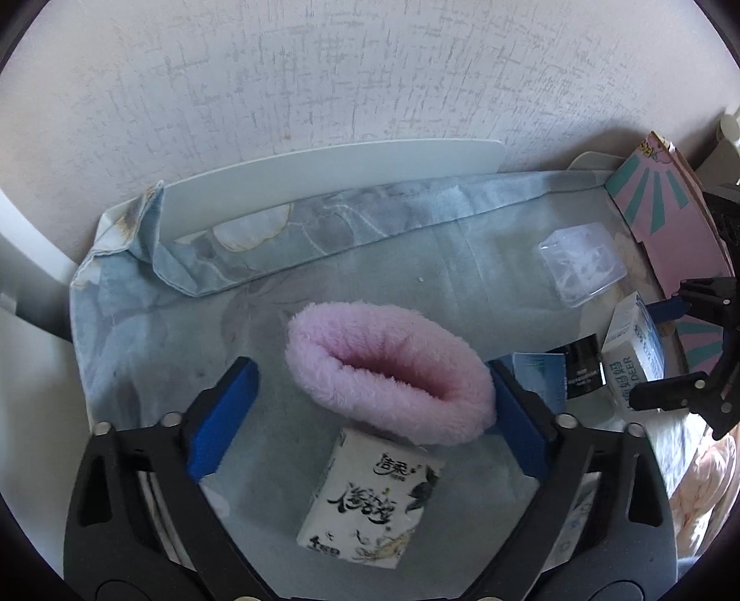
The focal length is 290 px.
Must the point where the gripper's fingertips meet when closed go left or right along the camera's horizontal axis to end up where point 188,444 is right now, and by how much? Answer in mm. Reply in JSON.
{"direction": "left", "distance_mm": 53}

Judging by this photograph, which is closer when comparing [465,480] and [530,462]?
[530,462]

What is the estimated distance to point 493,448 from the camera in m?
0.113

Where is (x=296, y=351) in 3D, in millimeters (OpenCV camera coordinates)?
(-24, 18, 89)

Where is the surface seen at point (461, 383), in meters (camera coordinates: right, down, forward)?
(0.031, 0.031, 0.093)

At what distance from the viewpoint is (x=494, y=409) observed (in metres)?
0.094

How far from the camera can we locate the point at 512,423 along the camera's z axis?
0.085 meters

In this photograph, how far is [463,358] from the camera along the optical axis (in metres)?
0.097

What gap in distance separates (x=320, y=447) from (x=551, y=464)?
9.0 cm

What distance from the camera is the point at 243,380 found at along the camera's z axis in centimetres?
10.2

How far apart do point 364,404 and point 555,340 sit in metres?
0.120

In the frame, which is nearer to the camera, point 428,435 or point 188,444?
point 188,444

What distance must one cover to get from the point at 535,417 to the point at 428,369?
42 mm

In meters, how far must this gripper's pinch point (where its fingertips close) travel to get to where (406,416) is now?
0.046

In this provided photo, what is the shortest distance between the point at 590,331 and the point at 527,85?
0.165 meters

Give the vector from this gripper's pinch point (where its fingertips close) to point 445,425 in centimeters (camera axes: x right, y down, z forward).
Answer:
(2.5, 0.9, -4.4)

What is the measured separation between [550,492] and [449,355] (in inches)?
2.32

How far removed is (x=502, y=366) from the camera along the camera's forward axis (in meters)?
0.100

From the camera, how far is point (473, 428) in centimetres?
8.8

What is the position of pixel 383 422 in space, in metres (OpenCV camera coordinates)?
(0.004, 0.042, 0.087)

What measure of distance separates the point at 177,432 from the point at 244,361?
0.045 meters

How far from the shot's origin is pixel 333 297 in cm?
13.6

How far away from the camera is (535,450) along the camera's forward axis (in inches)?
2.71
